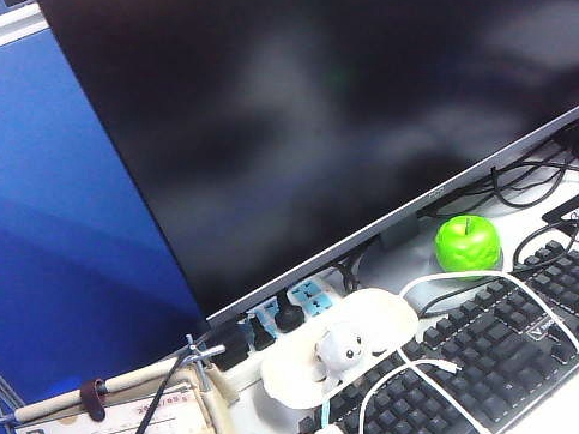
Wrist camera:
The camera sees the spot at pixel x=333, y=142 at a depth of 560 millimeters.
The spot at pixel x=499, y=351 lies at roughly 558 millimeters from the camera.
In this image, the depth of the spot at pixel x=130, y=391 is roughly 532 millimeters.
